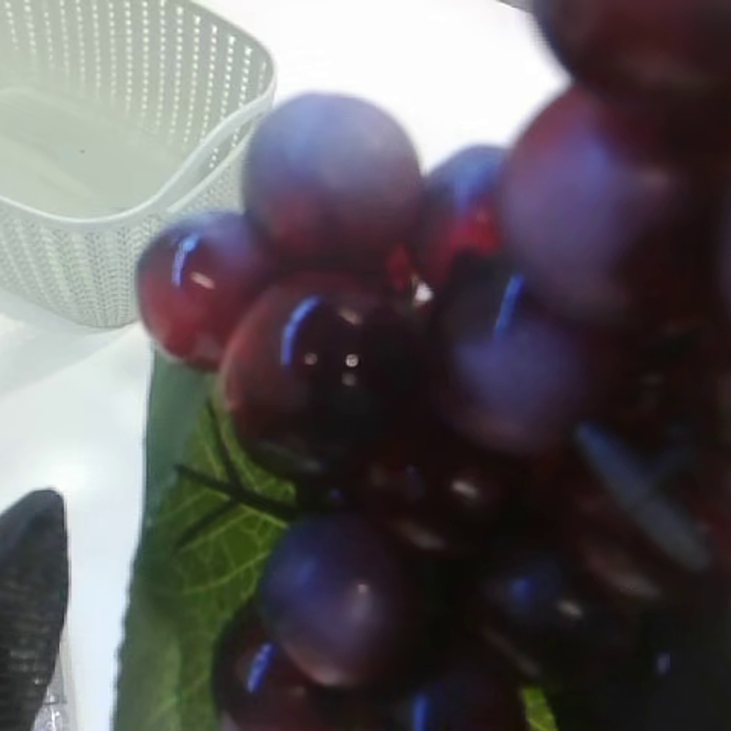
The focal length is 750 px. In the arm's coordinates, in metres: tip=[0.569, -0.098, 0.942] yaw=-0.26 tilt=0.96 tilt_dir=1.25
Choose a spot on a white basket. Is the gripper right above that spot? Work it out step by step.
White basket: pixel (32, 136)
Spot straight below the gripper: (244, 710)
Error right in the picture ≈ -0.130 m
Error up in the picture ≈ 0.294 m
Picture right, in the arm's axes = (cos(yaw), sin(yaw)) = (cos(-0.26), sin(-0.26)) = (0.966, -0.257)
Picture up, in the arm's axes = (-sin(yaw), cos(yaw)) = (0.257, 0.966)
Move = error right · picture right + error up · picture up = -0.130 · (0.966, -0.257) + 0.294 · (0.257, 0.966) = (-0.050, 0.317) m
Goal = tip + move = (0.569, -0.098) + (-0.050, 0.317) = (0.519, 0.219) m
Length of the move = √((-0.050)² + 0.317²) = 0.321 m
Lined up (within 0.02 m)? 0.321 ≥ 0.02, so no
